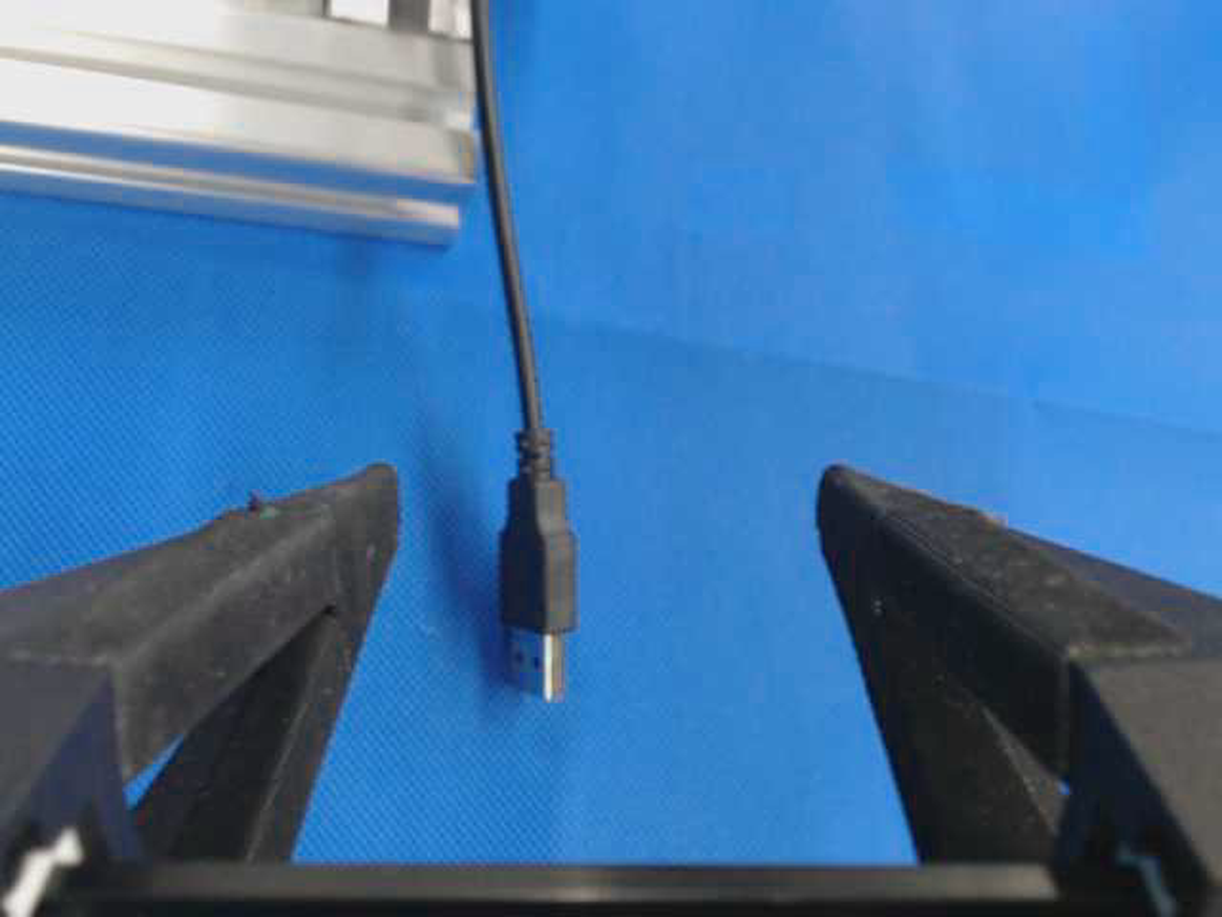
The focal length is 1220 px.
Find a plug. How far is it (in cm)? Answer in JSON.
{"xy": [537, 535], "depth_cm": 20.9}
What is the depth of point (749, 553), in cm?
24.4
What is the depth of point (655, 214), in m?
0.259
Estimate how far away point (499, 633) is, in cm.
22.6
